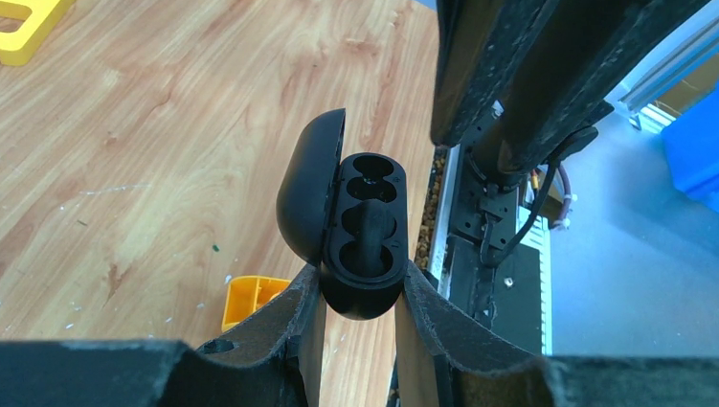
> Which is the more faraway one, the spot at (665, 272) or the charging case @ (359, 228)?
the spot at (665, 272)
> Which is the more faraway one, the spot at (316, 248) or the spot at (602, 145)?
the spot at (602, 145)
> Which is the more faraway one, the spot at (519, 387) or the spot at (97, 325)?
the spot at (97, 325)
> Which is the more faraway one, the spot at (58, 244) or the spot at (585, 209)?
the spot at (585, 209)
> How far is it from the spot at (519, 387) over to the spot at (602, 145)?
63.7 centimeters
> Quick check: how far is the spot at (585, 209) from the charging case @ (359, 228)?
45.6 centimeters
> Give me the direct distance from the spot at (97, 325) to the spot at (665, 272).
57.4 centimeters
